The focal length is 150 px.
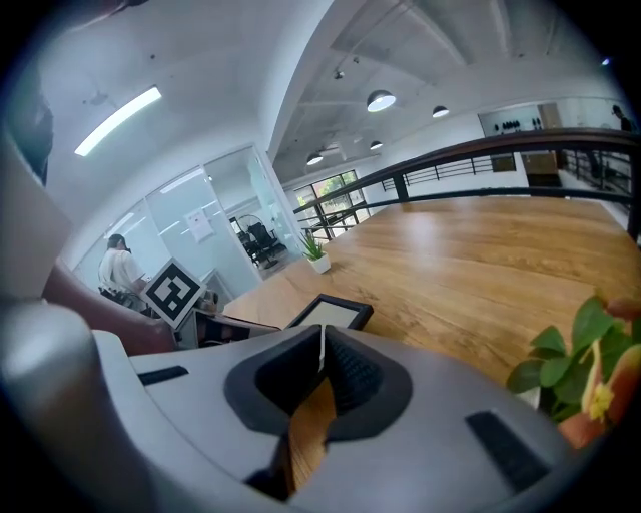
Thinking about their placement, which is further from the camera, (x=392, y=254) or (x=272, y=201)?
(x=272, y=201)

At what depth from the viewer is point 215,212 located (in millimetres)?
2085

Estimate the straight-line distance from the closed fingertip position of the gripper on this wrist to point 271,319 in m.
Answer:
0.28

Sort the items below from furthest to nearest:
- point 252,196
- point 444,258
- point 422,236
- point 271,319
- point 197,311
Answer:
point 252,196
point 422,236
point 271,319
point 444,258
point 197,311

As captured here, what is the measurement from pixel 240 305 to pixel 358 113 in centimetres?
546.9

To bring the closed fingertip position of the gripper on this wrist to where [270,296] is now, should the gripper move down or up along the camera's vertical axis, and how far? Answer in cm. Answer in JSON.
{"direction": "down", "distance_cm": 7.9}

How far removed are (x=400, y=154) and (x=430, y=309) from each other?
6589 millimetres

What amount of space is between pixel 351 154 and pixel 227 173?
13.233 feet

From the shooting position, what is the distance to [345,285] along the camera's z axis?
0.34 m

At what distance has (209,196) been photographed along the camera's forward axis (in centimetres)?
200.7

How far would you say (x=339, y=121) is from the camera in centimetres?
375.2

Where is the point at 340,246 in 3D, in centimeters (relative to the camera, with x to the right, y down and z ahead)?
(6.7, -2.3, 57.2)

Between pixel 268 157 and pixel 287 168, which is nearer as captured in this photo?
pixel 268 157

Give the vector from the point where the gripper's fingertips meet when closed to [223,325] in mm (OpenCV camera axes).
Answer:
(-113, 34, 48)

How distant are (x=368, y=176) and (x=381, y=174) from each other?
134mm

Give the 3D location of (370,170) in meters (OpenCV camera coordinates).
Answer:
(2.058, -3.566, 5.926)

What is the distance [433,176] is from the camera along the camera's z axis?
13.675ft

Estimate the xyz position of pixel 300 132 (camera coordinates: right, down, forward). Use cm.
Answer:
(-63.9, -357.2, 377.1)

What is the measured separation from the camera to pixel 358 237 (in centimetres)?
58.1

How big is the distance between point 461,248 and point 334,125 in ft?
17.82

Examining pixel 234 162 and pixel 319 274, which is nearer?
pixel 319 274

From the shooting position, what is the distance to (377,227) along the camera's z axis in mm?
589

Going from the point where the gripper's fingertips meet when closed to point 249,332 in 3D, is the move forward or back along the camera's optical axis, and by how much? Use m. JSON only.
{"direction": "forward", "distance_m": 0.064}

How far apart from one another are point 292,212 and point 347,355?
270.4 cm

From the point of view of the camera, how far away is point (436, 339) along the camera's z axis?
0.15m

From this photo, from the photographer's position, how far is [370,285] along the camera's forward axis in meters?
0.30

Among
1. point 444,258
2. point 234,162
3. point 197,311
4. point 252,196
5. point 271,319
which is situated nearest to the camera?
point 197,311
